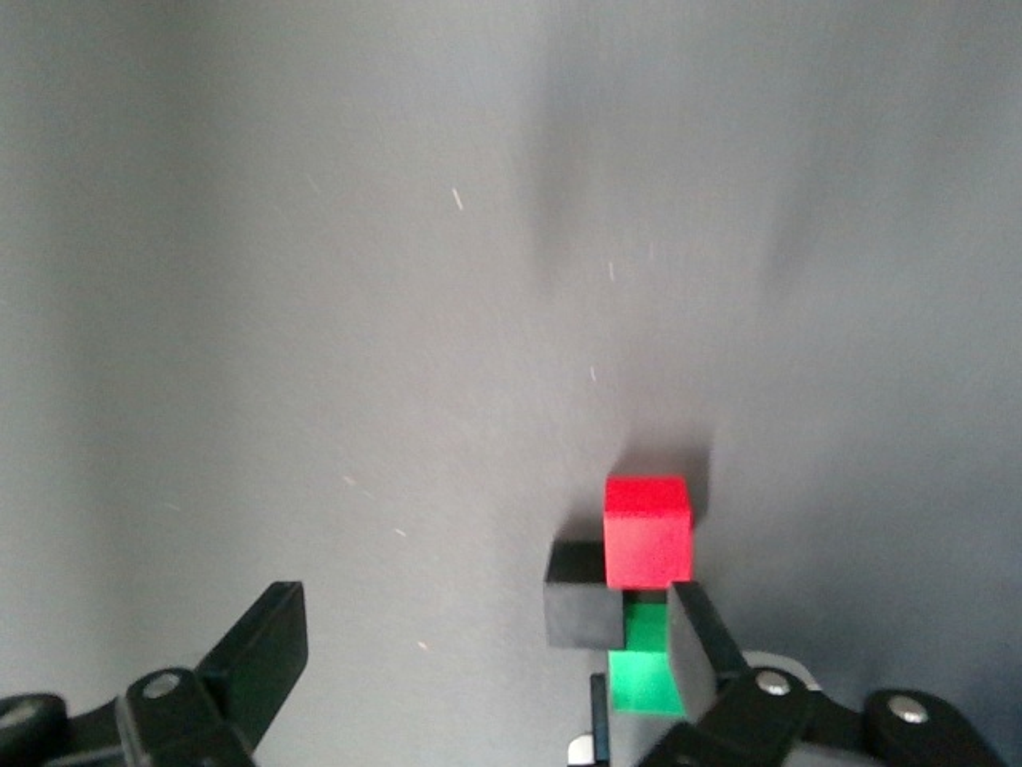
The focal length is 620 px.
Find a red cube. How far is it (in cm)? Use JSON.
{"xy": [647, 531], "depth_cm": 23.7}
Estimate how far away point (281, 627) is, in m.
0.14
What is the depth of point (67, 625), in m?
0.36
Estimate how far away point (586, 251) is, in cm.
25.0
